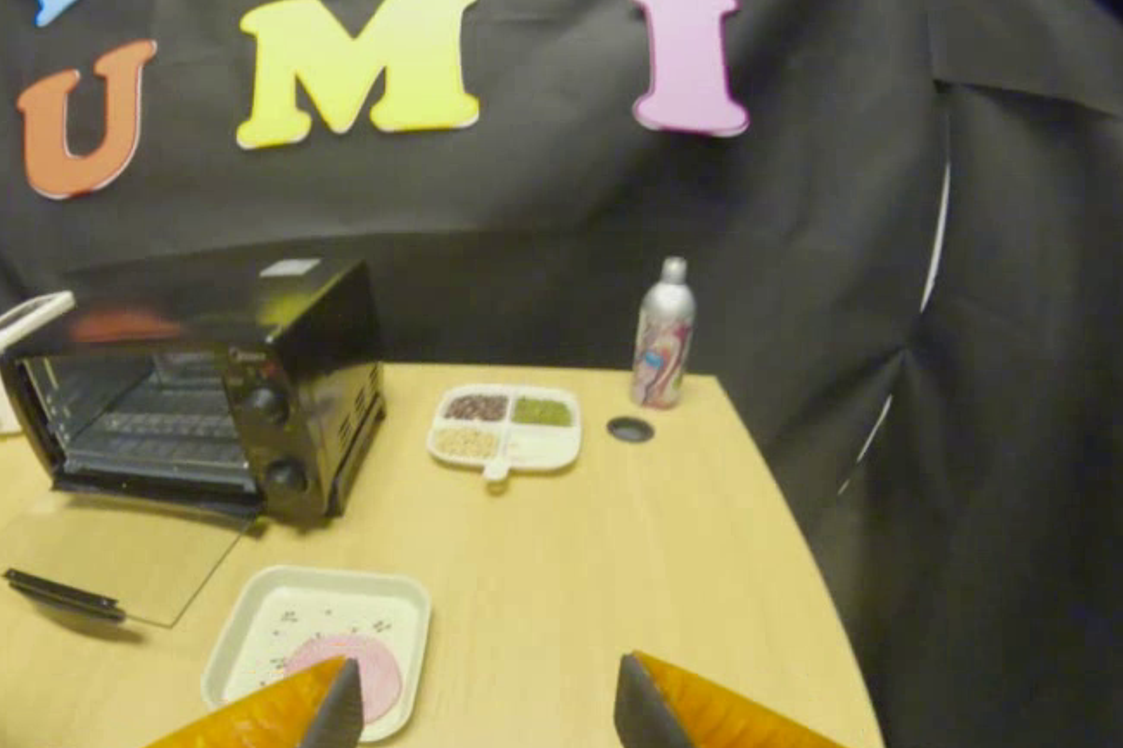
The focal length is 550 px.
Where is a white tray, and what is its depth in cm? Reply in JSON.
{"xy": [534, 444], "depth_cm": 56.3}
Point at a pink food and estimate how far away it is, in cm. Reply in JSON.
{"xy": [380, 669], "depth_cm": 34.6}
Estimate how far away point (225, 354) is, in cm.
37.6
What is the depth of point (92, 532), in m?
0.460
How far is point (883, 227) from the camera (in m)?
0.571
